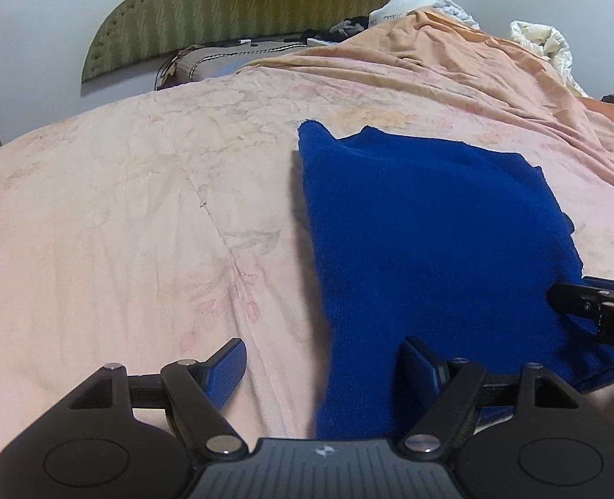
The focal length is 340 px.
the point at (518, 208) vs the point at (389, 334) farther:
The point at (518, 208).
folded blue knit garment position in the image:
(427, 233)
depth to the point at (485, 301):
0.154 m.
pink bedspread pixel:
(124, 215)
